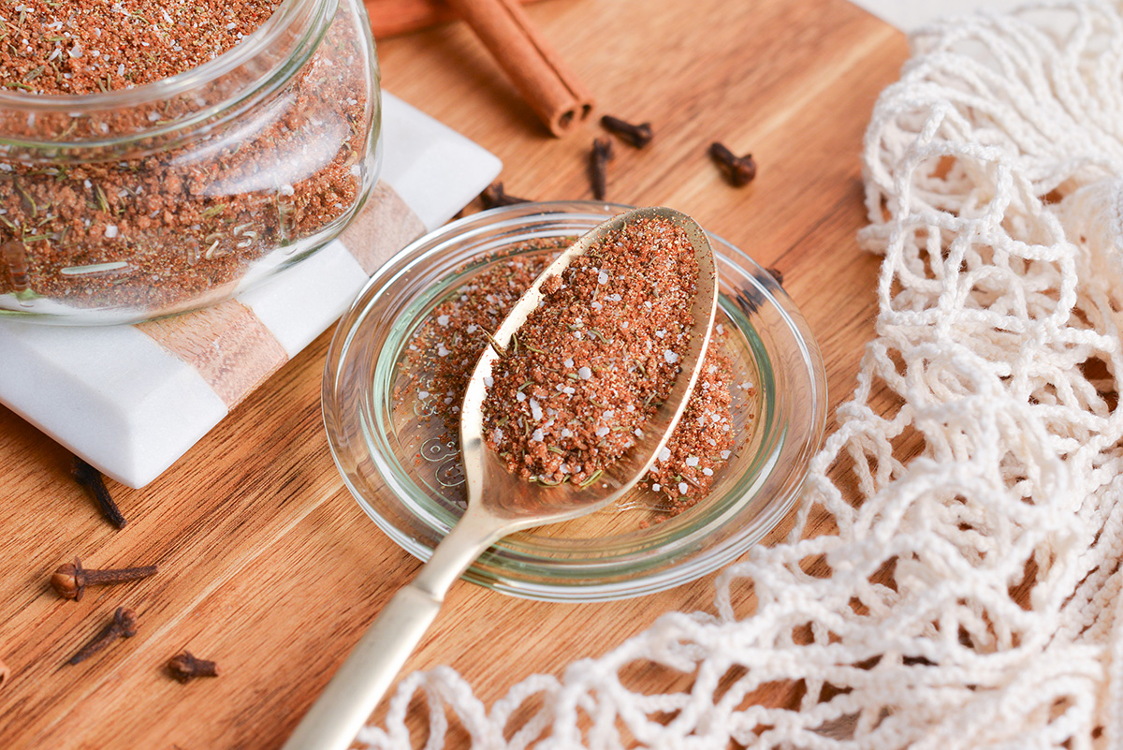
(1) what length is the whole clove at (92, 577)
Solution: Approximately 1.7 cm
(2) In three-dimensional space, how far apart are the small glass dish at (606, 536) and the glass dish rim at (546, 565)?
Solution: Approximately 1.4 cm
(3) How wide is the small glass dish where the fingers would close on it?
Solution: Approximately 8.6 cm
(4) Quick one: is the glass dish rim at (546, 565) under 20 cm wide? Write 1 for yes and 0 for no.
Solution: 1
